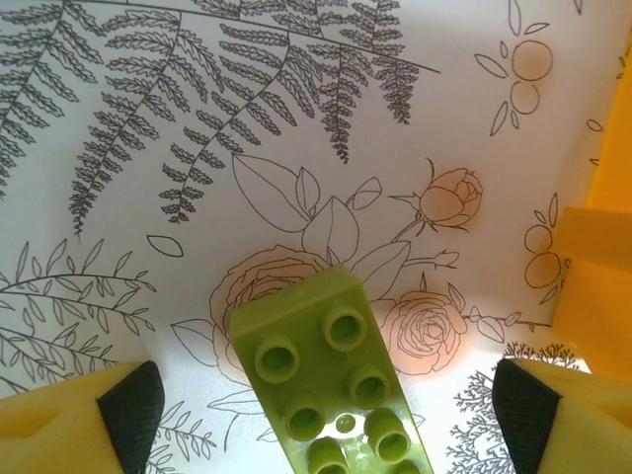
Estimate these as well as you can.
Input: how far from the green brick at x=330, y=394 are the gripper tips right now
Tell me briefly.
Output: The straight-line distance between the gripper tips and the green brick at x=330, y=394 is 0.6 cm.
